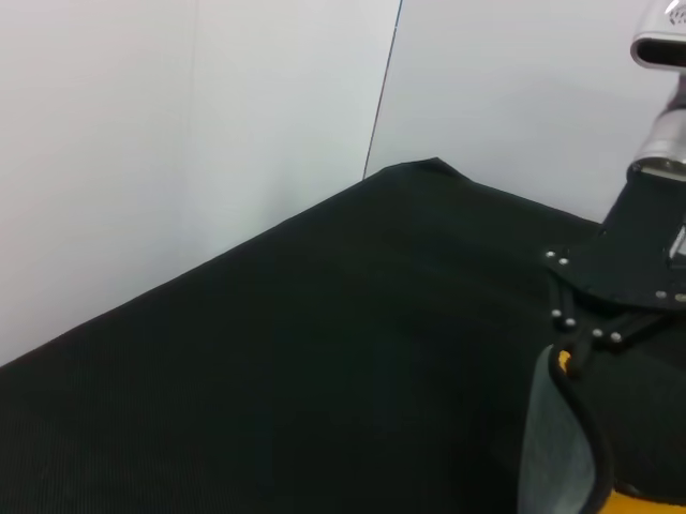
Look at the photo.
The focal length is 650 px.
The scene depth at pixel [440, 481] is 41.8 cm.
The Euclidean distance from pixel [134, 226] to pixel [161, 73] measures 13.5 cm.
The camera is separated from pixel [338, 248] by 67.2 cm.
Out of pixel [161, 73] and pixel [463, 133], closest to the camera is pixel [161, 73].
Straight-line distance, pixel [338, 248] to pixel [415, 287]: 9.3 cm.
